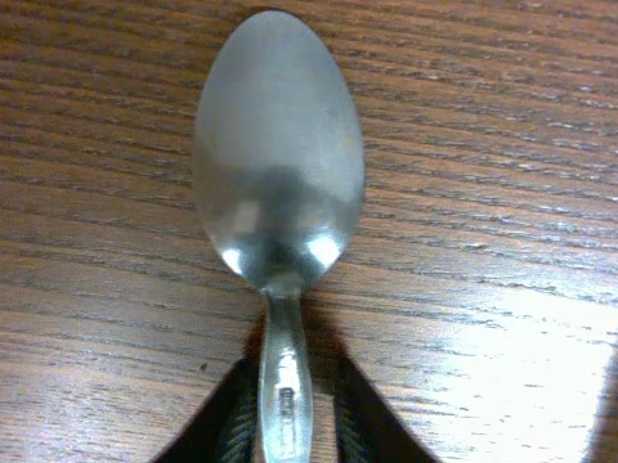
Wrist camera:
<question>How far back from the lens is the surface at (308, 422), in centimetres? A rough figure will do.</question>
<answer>~9 centimetres.</answer>
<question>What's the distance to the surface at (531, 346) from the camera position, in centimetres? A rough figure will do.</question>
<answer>~9 centimetres.</answer>
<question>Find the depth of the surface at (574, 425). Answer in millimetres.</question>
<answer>~101 millimetres.</answer>
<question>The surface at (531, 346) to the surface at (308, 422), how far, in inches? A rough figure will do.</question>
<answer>~2 inches.</answer>
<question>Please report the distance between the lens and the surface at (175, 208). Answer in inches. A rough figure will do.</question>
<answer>~3 inches.</answer>
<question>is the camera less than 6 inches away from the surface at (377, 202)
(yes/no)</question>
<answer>Yes.</answer>
